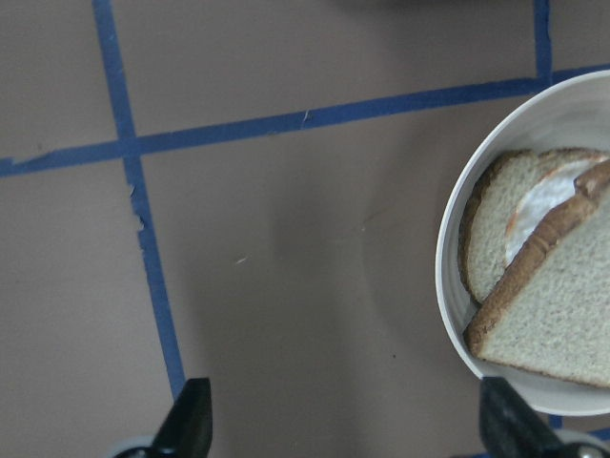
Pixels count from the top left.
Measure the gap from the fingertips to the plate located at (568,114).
20.2 centimetres
